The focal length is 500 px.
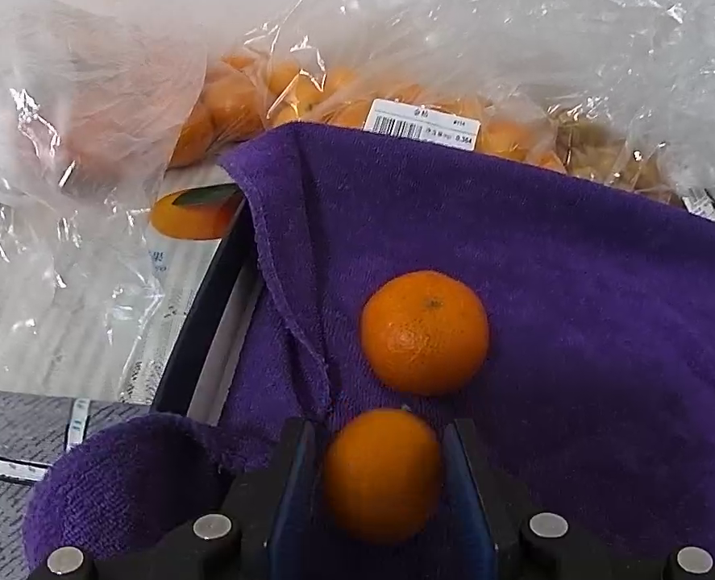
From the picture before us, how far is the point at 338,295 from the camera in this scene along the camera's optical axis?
18.5 cm

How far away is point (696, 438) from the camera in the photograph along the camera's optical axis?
0.156 meters

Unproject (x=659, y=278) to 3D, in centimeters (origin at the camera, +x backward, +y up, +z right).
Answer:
(-21.9, 0.7, 15.3)

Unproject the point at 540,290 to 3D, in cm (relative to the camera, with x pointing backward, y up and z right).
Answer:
(-20.3, 0.0, 7.8)

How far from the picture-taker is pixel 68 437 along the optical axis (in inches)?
5.07

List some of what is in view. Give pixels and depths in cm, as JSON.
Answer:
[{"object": "small orange", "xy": [384, 477], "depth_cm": 10.9}, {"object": "larger orange", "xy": [424, 332], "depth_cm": 14.5}, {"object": "purple towel", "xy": [589, 296], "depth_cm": 20.5}]

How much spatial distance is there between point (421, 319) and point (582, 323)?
88mm

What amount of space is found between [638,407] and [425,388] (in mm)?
89

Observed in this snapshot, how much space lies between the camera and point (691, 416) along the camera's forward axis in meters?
0.164

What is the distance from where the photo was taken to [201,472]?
11.1 centimetres

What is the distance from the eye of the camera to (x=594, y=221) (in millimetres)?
217

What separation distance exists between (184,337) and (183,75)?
0.150 meters

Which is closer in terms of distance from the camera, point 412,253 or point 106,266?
point 106,266

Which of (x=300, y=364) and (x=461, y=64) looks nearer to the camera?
(x=300, y=364)

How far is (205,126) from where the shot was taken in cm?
24.2

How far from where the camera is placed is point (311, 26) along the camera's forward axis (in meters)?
0.239

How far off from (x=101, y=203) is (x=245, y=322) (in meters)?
0.074

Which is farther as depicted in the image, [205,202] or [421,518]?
[205,202]
